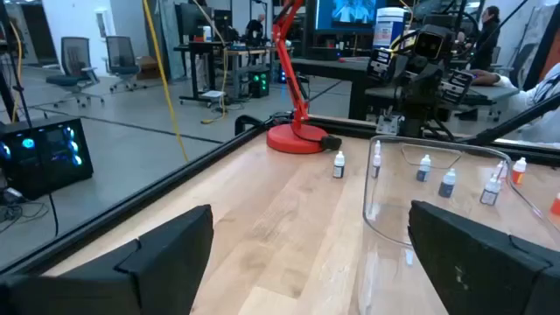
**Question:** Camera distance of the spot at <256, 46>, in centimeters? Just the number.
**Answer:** 443.0

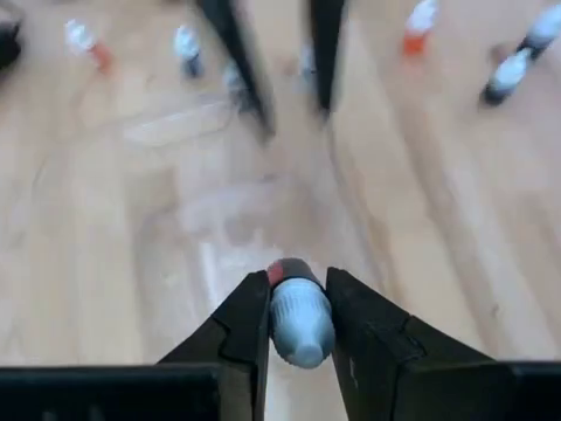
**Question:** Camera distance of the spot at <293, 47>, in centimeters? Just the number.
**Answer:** 34.3

